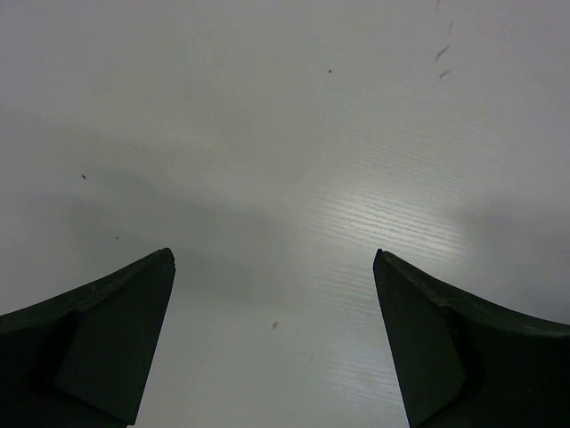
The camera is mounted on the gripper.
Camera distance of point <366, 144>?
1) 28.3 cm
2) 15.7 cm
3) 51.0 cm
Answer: 1) 28.3 cm
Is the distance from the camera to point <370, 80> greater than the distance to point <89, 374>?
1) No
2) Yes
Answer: 2) Yes
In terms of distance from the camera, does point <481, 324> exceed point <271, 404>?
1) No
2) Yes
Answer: 1) No
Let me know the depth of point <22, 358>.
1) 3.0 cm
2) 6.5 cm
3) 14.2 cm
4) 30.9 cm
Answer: 2) 6.5 cm
